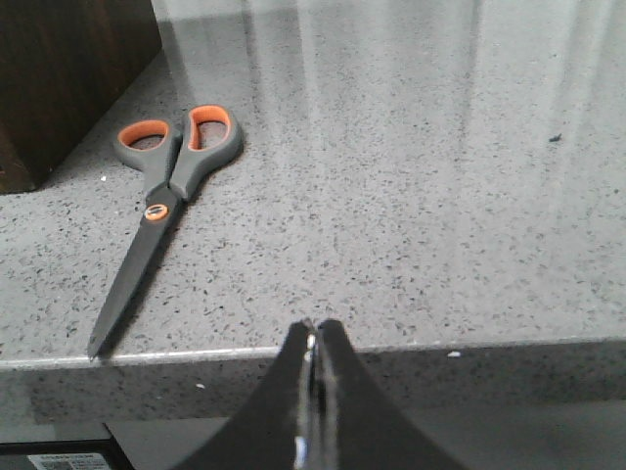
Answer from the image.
What is the distance between the camera and the surface at (425, 405)? Reply in plain English. Maybe 18 centimeters.
Guess how far the surface at (517, 206) is from the lens. Reply in plain English. I'd estimate 22 centimeters.
Find which of the surface at (378, 50) and the surface at (305, 190) lies farther from the camera. Reply in plain English. The surface at (378, 50) is further.
